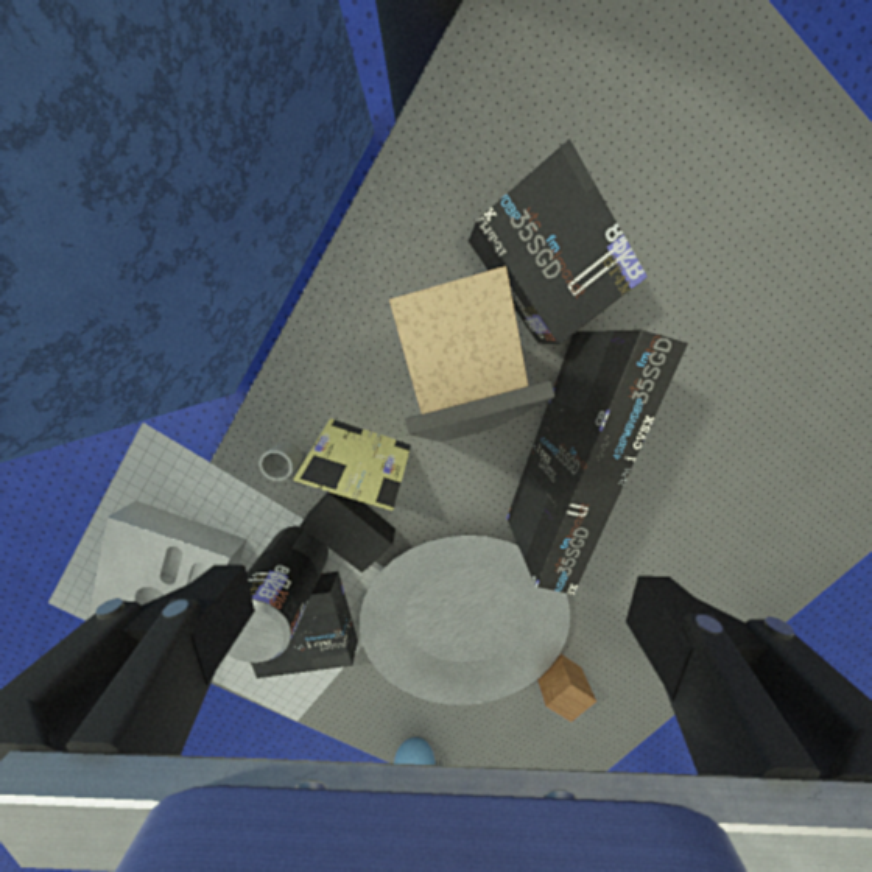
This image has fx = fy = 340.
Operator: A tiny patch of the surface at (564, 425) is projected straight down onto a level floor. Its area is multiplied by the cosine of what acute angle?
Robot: Approx. 90 deg.
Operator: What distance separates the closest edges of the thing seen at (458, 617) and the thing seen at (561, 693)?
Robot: Approx. 1 cm.
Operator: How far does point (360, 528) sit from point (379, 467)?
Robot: Approx. 8 cm.
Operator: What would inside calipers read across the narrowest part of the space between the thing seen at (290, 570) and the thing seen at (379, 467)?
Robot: Approx. 9 cm.
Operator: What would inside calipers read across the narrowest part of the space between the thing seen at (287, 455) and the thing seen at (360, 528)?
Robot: Approx. 4 cm.
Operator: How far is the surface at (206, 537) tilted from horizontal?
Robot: Approx. 90 deg.
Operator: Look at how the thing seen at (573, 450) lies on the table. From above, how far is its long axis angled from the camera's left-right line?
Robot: Approx. 75 deg.
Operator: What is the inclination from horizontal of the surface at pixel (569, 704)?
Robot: Approx. 0 deg.
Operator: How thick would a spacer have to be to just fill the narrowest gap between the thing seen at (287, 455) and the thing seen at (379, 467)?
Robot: Approx. 2 cm.
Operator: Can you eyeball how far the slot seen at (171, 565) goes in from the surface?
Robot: Approx. 1 cm.
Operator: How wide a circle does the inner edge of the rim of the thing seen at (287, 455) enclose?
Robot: Approx. 3 cm.
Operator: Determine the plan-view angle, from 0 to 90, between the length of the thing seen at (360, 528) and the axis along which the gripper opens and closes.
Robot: Approx. 43 deg.
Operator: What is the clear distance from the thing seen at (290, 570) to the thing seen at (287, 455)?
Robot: Approx. 7 cm.
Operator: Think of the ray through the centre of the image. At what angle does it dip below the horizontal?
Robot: Approx. 73 deg.
